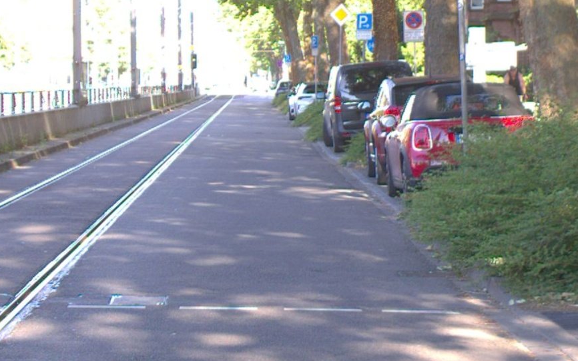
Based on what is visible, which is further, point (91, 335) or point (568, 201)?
point (568, 201)

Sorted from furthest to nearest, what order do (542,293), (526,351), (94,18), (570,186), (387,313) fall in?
(94,18) → (570,186) → (542,293) → (387,313) → (526,351)

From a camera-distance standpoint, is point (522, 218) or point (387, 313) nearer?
point (387, 313)

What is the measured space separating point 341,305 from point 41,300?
6.36 ft

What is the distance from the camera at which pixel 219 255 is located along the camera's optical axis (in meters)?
19.3

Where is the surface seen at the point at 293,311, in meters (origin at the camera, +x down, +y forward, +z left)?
(0.81, 14.35, -0.02)

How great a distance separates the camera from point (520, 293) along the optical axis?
15.4m

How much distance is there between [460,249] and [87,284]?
300cm

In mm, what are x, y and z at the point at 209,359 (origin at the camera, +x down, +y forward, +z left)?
(900, 11590, 404)

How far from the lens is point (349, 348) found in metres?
12.2

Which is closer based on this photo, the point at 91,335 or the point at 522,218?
the point at 91,335

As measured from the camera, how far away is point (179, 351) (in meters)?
11.9

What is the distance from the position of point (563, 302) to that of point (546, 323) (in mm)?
1094

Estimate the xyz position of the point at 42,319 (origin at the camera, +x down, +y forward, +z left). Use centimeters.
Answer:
(81, 1344, 145)

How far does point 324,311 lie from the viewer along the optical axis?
14.3m

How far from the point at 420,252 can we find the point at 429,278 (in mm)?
2688

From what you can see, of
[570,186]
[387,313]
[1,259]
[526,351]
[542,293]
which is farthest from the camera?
[1,259]

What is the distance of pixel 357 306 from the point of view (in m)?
14.7

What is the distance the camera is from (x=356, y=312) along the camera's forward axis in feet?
46.8

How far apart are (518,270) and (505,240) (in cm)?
86

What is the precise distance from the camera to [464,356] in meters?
11.8

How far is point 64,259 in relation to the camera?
18428 mm

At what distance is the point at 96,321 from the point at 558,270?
12.0 feet
